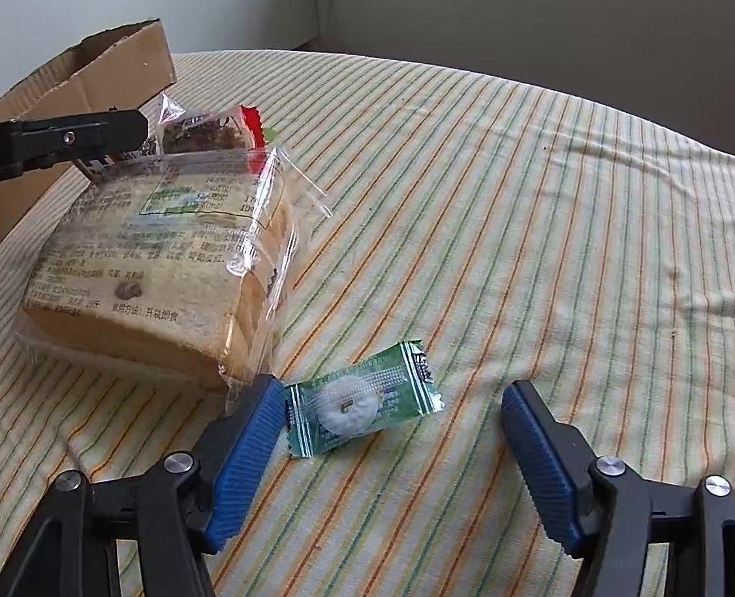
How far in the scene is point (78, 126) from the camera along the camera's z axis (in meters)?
0.116

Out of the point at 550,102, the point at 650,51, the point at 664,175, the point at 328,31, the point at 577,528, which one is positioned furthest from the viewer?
the point at 328,31

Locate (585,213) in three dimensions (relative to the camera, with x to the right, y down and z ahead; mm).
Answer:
(100, -38, 163)

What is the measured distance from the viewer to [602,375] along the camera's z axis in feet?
0.385

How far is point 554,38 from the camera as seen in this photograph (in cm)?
49.1

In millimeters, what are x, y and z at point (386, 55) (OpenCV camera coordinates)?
(32, -461, 665)

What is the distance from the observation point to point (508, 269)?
0.484 feet

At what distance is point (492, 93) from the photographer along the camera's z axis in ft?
0.760

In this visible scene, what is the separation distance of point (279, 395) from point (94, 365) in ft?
0.227

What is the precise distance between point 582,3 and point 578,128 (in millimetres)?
449

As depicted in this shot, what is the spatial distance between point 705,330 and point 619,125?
15.7 centimetres

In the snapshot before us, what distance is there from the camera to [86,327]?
0.356ft

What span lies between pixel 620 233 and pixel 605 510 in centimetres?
13.6

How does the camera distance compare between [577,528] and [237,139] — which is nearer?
[577,528]

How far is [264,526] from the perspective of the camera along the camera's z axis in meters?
0.098

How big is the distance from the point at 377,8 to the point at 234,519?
775mm

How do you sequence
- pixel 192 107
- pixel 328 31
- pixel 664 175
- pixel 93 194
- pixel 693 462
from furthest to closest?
pixel 328 31, pixel 192 107, pixel 664 175, pixel 93 194, pixel 693 462

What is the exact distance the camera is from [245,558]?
9.2 centimetres

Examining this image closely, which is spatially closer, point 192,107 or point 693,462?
point 693,462

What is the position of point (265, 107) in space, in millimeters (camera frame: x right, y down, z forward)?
(-69, -125, 239)

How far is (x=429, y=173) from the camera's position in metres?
0.184

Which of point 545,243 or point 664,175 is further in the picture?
point 664,175

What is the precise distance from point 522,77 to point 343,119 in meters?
0.524
